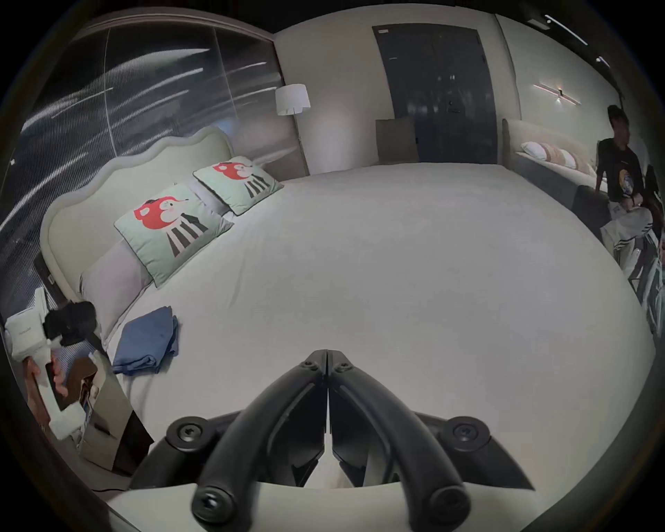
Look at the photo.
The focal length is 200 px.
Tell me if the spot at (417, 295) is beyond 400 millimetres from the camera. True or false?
False.
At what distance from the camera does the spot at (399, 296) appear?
Approximately 289 millimetres.
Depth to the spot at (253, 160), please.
Approximately 1621 millimetres.
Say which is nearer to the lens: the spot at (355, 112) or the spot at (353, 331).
The spot at (353, 331).
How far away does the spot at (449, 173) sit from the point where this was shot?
Approximately 770 millimetres.
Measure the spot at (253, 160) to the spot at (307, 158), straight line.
Approximately 1219 millimetres.
